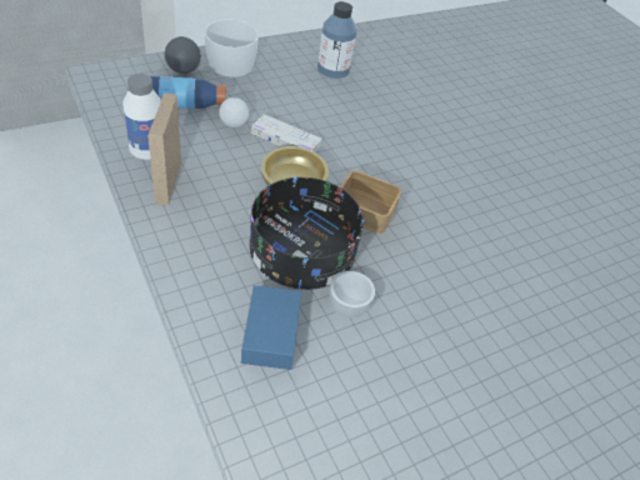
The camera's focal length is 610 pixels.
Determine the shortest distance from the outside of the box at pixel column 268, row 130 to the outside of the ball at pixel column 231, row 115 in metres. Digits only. 0.012
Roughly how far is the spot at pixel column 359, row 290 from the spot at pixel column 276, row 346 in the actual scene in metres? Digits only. 0.140
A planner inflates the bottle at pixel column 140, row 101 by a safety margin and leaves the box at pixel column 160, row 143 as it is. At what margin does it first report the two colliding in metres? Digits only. 0.018
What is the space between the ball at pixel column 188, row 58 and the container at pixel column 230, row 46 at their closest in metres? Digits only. 0.011
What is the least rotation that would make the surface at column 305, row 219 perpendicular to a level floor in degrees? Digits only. 90
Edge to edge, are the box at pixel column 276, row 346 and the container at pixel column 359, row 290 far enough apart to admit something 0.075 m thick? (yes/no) no
